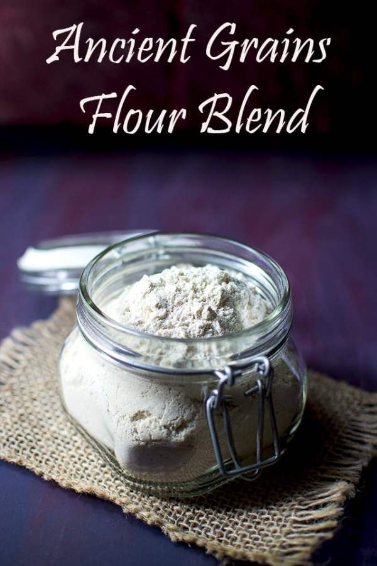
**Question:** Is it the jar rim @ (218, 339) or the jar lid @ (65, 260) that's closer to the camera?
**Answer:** Should be the jar rim.

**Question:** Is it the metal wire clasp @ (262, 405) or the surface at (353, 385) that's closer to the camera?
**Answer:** Should be the metal wire clasp @ (262, 405).

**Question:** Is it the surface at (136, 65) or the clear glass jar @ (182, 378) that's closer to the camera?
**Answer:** Should be the clear glass jar @ (182, 378).

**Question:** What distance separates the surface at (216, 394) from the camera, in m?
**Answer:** About 0.407 m from the camera.

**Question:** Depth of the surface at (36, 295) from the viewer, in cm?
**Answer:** Maybe 60.8 cm.

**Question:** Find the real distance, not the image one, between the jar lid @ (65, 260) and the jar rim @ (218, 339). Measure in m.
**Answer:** My estimate is 0.196 m.

